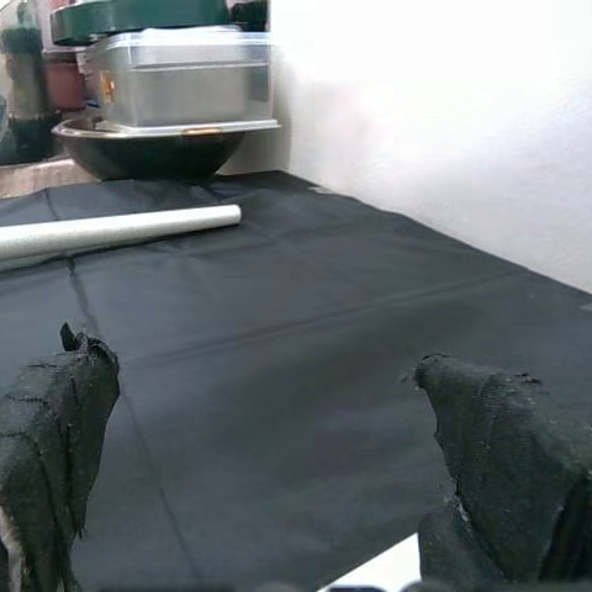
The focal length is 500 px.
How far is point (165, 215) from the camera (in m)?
0.634
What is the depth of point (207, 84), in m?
0.819
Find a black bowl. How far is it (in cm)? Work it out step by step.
Location: (110, 154)
Edge pixels: (64, 145), (226, 160)
Span in the image = sqrt((226 - 64)**2 + (160 - 145)**2) = 163 px
Actual span ~ 28.7 cm
Distance from the camera = focal length * actual span / span in the image = 500 * 28.7 / 163 = 88.0 cm
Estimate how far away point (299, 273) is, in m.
0.526
